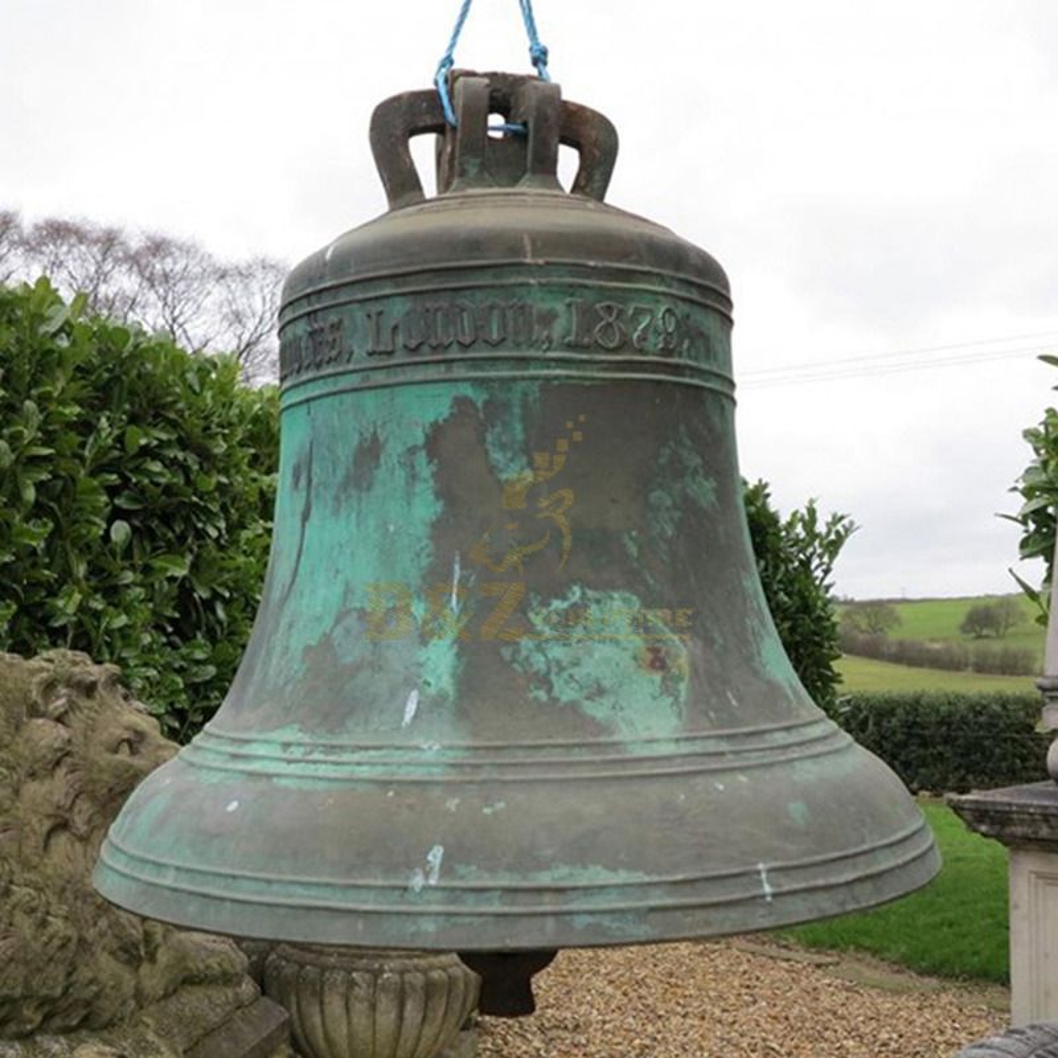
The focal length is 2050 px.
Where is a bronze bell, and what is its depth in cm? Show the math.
Pixel: (513, 595)
Edges: (493, 80), (533, 959)
Size in pixels = sqrt((533 - 493)**2 + (959 - 80)**2) = 880 px
True size ~ 83.2 cm
Distance from the camera = focal length * true size / size in pixels = 2050 * 83.2 / 880 = 193.8 cm
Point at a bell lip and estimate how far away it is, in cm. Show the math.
Pixel: (529, 925)
Edges: (106, 898), (939, 865)
Size in pixels = sqrt((939 - 106)**2 + (898 - 865)**2) = 834 px
True size ~ 70.7 cm
Distance from the camera = focal length * true size / size in pixels = 2050 * 70.7 / 834 = 173.8 cm
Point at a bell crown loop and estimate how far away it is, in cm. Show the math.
Pixel: (487, 150)
Edges: (370, 139), (616, 139)
Size in pixels = 616 - 370 = 246 px
True size ~ 24.7 cm
Distance from the camera = focal length * true size / size in pixels = 2050 * 24.7 / 246 = 205.8 cm
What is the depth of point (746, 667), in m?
1.989
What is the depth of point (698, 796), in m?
1.799
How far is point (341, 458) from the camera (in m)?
2.047
